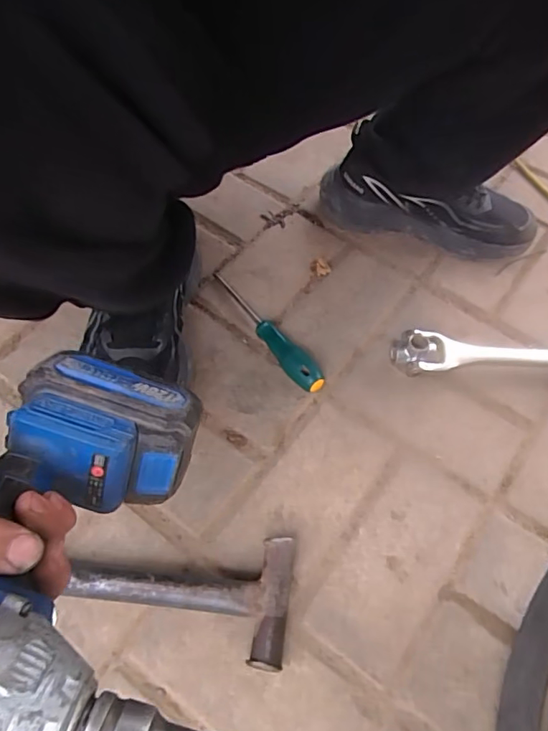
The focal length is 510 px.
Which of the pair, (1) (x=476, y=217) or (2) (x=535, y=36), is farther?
(1) (x=476, y=217)

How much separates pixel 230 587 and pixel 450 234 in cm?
47.1

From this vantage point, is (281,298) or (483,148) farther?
(281,298)

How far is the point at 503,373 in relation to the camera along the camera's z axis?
1.798 feet

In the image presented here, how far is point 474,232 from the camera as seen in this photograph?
0.601 metres

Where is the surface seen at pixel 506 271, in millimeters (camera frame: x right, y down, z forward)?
(293, -118, 623)

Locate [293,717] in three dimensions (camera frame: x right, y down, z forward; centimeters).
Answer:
(1.5, 27.1, 38.0)

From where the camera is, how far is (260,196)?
0.683m

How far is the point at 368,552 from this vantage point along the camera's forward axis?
0.445 metres

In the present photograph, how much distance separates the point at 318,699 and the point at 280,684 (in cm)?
3.1

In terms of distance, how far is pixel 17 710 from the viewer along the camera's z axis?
181mm

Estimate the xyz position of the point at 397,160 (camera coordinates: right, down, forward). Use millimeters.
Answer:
(129, -213, 526)

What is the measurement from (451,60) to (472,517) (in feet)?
1.285

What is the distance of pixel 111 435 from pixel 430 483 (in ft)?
1.010

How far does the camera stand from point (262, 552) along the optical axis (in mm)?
443

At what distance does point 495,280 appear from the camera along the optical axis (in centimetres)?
61.6

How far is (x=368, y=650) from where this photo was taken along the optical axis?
40.4 centimetres

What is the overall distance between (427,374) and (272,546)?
246 mm

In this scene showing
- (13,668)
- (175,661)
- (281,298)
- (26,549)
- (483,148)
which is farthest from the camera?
(281,298)

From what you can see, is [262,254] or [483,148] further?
[262,254]

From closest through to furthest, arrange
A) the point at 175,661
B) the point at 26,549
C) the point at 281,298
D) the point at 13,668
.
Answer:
the point at 13,668 → the point at 26,549 → the point at 175,661 → the point at 281,298

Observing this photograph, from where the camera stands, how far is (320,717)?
0.379 m

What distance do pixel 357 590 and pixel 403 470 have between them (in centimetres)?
12.2
